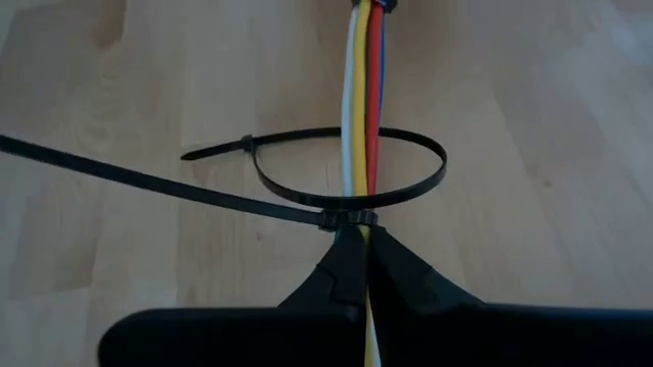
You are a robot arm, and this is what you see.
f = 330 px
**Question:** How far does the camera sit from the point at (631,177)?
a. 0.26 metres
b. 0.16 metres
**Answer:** b

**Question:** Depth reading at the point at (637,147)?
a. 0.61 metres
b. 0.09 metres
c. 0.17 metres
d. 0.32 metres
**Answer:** c

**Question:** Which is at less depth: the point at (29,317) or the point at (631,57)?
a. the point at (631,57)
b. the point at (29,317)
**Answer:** b

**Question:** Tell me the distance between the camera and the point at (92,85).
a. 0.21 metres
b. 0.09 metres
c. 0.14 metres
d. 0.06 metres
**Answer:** a

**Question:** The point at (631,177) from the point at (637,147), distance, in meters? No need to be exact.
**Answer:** 0.02 metres

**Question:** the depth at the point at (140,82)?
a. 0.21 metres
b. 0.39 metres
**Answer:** a

